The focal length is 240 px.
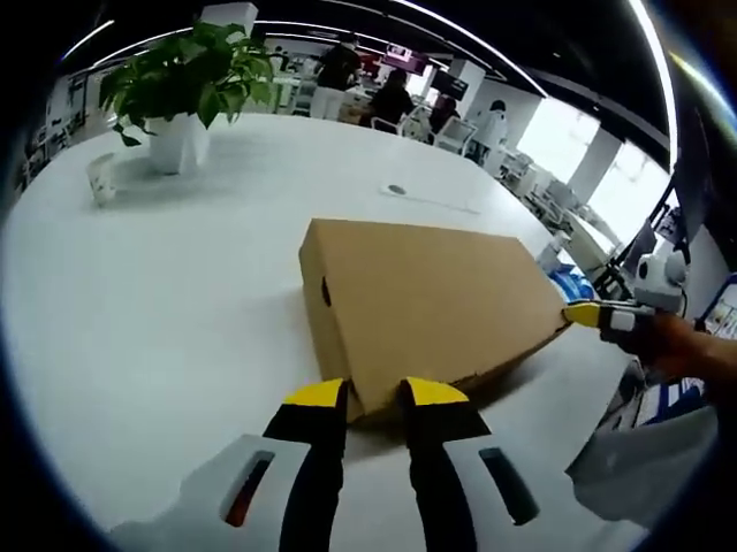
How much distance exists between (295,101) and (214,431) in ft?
10.47

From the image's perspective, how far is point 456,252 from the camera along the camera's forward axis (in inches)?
8.07

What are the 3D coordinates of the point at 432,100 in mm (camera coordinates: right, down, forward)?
(908, -2882, 3212)

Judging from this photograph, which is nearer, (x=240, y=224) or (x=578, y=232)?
(x=240, y=224)

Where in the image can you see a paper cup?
(101, 181)

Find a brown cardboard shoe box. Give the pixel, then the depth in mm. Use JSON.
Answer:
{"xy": [426, 305], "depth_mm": 158}

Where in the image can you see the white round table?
[138,334]

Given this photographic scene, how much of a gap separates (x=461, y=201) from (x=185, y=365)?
0.65 meters

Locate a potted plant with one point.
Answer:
[179, 81]

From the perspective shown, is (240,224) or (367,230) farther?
(240,224)

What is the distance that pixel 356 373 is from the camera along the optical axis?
116 millimetres

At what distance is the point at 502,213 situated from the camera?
0.67 meters

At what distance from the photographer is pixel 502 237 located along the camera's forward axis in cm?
26.3

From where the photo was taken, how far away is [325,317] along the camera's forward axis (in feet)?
0.49

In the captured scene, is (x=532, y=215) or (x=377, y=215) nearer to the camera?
(x=377, y=215)

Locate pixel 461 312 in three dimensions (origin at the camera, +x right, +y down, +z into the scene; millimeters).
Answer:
(60, 27, 165)

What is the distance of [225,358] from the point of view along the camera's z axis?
0.17 meters

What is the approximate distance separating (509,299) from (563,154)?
5.44 m

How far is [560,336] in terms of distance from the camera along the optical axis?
0.35m

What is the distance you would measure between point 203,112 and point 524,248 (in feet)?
1.56

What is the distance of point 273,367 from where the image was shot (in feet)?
0.61
